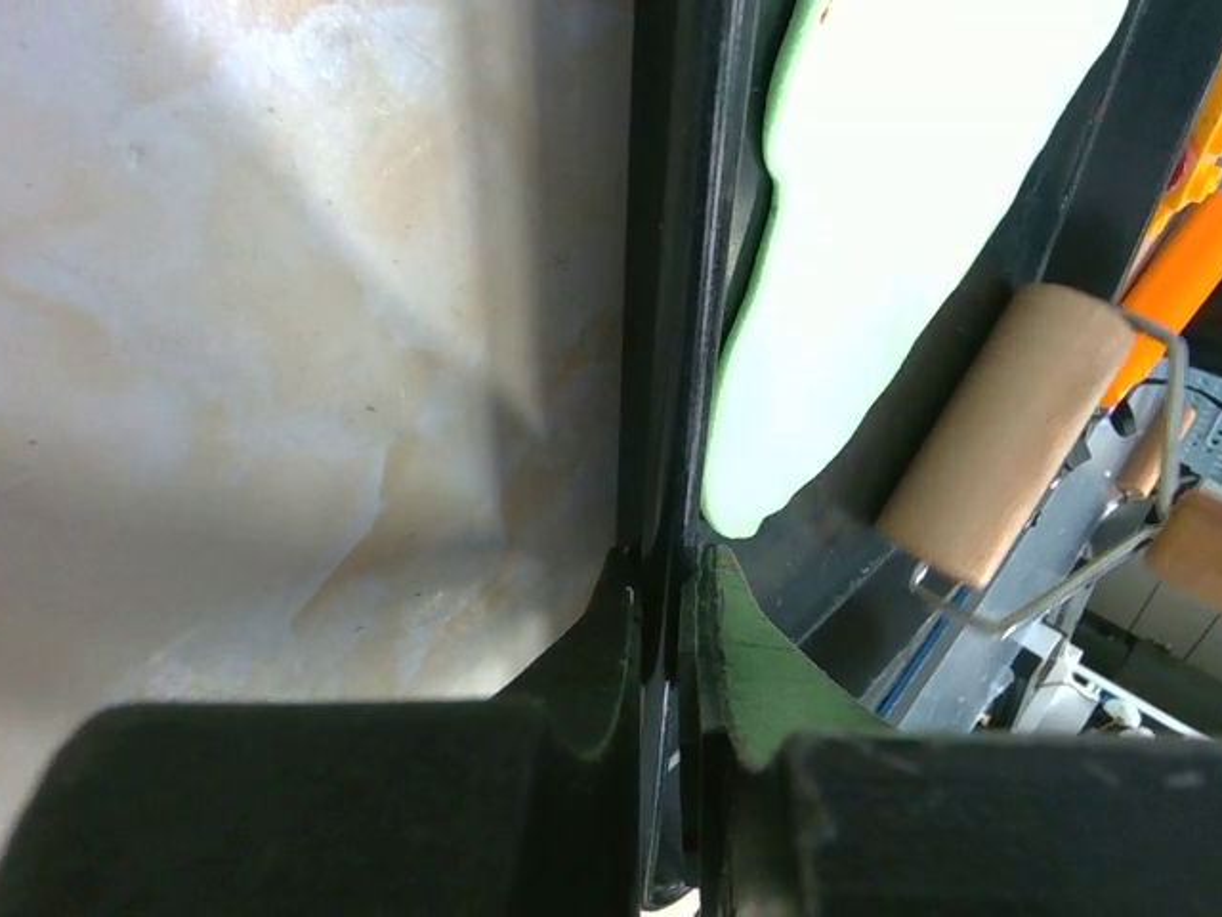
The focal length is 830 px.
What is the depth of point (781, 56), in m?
0.123
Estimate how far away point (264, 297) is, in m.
0.082
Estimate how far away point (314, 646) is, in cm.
11.0
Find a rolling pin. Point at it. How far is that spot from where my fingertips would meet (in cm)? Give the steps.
Where the fingertips would meet: at (678, 565), depth ≈ 14.9 cm
Rolling pin: at (999, 444), depth ≈ 26.0 cm
Forward = object depth − fingertip depth = 26.0 − 14.9 = 11.1 cm
Right of the fingertips ≈ 10.2 cm
Down from the fingertips ≈ -2.4 cm
Total distance = √(forward² + right² + down²) = √(11.1² + 10.2² + (-2.4)²) = 15.3 cm
